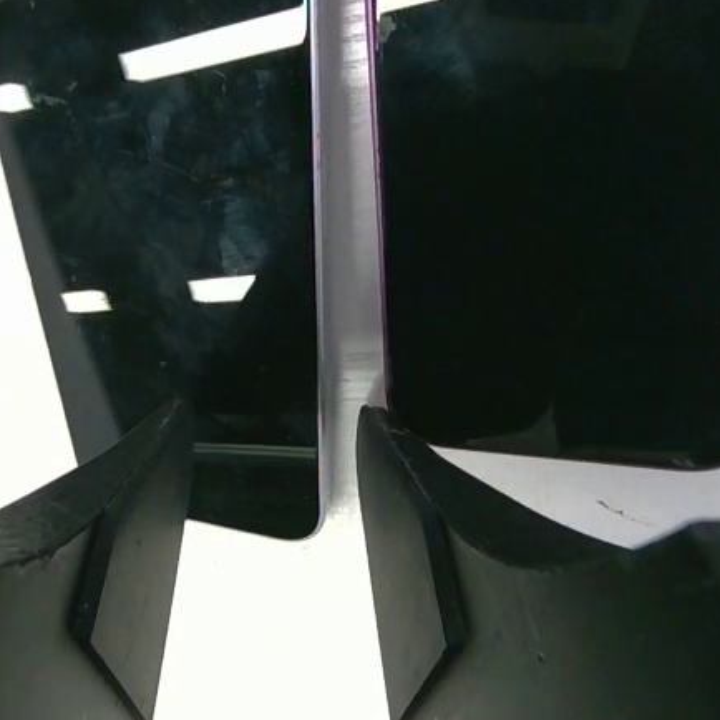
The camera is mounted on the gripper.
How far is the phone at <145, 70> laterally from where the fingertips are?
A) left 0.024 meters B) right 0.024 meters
A)
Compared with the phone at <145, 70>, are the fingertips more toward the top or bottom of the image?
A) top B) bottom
B)
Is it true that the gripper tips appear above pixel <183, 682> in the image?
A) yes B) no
A)
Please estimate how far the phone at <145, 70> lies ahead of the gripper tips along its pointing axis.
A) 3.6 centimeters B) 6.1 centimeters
A)
